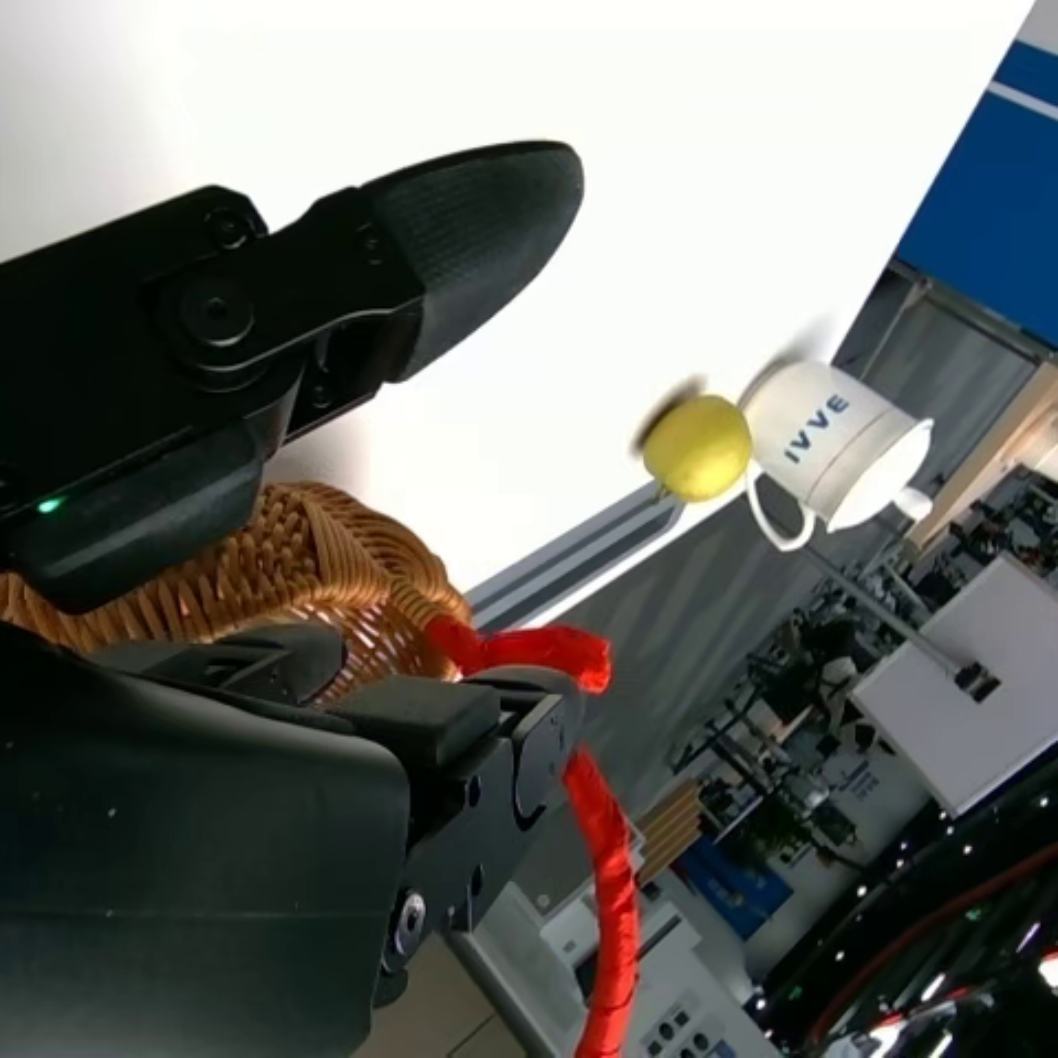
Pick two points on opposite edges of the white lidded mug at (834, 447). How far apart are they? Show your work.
True span ≈ 11.1 cm
Endpoints: (805, 363), (860, 521)
Span in the image = √((860 − 805)² + (521 − 363)²) = 167 px
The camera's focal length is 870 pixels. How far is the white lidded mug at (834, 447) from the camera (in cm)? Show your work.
Distance = focal length × true span ÷ span in the image = 870 × 11.1 ÷ 167 = 57.8 cm
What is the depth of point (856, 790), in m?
4.283
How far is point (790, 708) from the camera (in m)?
4.085
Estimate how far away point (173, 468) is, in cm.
7.7
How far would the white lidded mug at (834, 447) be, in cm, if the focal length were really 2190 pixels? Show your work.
Distance = focal length × true span ÷ span in the image = 2190 × 11.1 ÷ 167 = 145.6 cm
